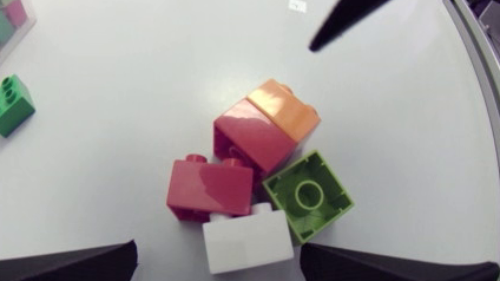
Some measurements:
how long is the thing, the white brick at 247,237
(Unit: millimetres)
32 millimetres.
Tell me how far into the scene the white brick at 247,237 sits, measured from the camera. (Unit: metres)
0.096 metres.
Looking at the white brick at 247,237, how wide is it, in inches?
0.7 inches.
